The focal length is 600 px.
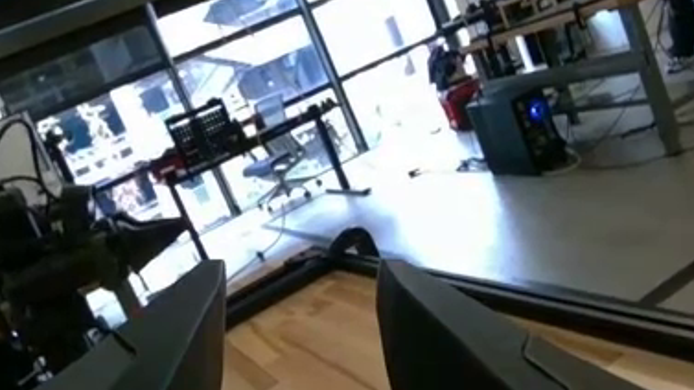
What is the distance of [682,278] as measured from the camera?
2219 millimetres

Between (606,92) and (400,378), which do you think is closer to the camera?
(400,378)

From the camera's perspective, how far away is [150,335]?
0.236ft

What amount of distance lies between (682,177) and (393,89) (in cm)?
280.7

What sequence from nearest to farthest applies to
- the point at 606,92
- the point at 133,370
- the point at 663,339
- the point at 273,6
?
the point at 133,370
the point at 663,339
the point at 606,92
the point at 273,6

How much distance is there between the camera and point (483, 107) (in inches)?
162.10

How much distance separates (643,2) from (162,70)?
11.013ft

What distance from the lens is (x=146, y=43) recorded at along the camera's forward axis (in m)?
4.728

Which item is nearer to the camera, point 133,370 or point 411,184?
point 133,370

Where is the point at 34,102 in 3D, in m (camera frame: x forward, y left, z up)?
(4.430, 2.465, 0.737)

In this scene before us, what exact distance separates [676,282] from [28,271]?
2.176 meters

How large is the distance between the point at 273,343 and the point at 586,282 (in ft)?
6.576

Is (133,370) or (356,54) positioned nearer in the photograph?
(133,370)

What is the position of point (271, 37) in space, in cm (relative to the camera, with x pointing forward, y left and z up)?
(509.7, 65.6, 134.6)

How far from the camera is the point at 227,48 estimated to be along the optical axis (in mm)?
4972

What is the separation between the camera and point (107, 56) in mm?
4621

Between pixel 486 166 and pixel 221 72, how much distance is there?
2.252m

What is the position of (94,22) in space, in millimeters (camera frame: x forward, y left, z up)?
(4569, 2019, 1384)

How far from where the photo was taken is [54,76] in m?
4.477

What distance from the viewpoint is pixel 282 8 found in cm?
512.2

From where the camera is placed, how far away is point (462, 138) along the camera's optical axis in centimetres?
504.0

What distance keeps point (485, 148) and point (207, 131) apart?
201.7 centimetres

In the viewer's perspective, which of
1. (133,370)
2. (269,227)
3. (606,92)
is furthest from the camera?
(269,227)
